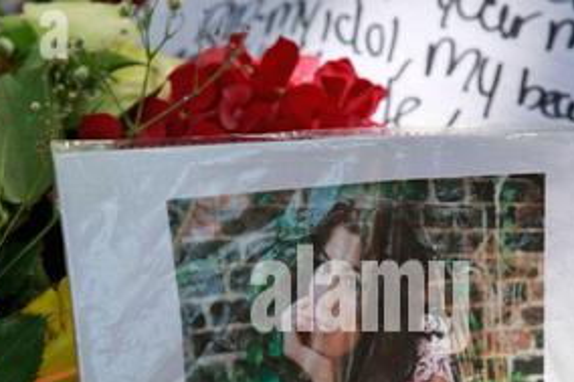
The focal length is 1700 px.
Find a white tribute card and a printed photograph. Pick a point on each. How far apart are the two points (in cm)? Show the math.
White tribute card: at (383, 366), depth: about 58.9 cm
Printed photograph: at (362, 332), depth: about 58.6 cm
Difference across the image: about 1.4 cm
Depth difference = 58.9 - 58.6 = 0.3 cm
Total distance = sqrt(difference across the image^2 + depth difference^2) = sqrt(1.4^2 + 0.3^2) = 1.4 cm
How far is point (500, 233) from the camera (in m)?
0.593
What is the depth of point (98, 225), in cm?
56.2
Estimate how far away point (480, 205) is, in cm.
58.9
